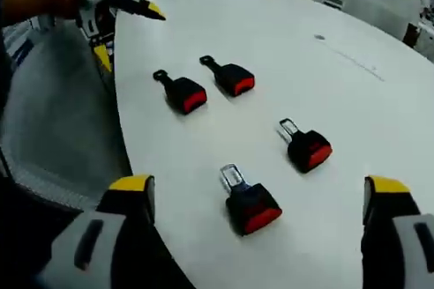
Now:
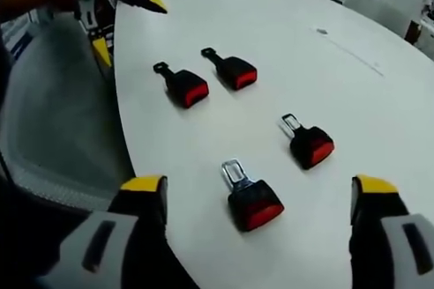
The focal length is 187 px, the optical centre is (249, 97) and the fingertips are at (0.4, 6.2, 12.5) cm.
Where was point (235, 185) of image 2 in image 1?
[232, 189]
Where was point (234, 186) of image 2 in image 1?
[232, 190]
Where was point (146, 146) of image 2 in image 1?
[145, 152]
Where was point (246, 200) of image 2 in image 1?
[243, 204]
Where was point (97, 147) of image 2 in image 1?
[98, 152]
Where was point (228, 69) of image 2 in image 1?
[226, 76]
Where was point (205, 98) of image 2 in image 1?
[204, 104]
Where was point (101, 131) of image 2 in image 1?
[101, 137]
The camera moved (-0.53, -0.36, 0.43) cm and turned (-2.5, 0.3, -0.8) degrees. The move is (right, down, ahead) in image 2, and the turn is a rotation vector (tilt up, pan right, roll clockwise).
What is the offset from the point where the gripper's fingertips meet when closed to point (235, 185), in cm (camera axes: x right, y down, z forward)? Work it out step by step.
Match in image 1: (232, 189)
Lens distortion: small
Without the rotation = (232, 189) rotated by (2.5, -0.3, 0.8) degrees = (230, 179)
Shift in y = 179 - 185 = -6 px, too small to triangulate
Depth ≈ 19.8 cm
Right of the camera ≈ -1.6 cm
Down from the camera ≈ 10.1 cm
Offset = (right, down, depth) - fingertips = (-1.6, 10.1, 19.8) - (0.4, 6.2, 12.5) = (-2.0, 3.9, 7.3) cm
Between the fingers? no
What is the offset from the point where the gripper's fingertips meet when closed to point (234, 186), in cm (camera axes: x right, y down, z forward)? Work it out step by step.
Match in image 1: (232, 190)
Lens distortion: too large to triangulate
Depth ≈ 19.9 cm
Right of the camera ≈ -1.8 cm
Down from the camera ≈ 10.3 cm
Offset = (right, down, depth) - fingertips = (-1.8, 10.3, 19.9) - (0.4, 6.2, 12.5) = (-2.2, 4.1, 7.4) cm
Between the fingers? no
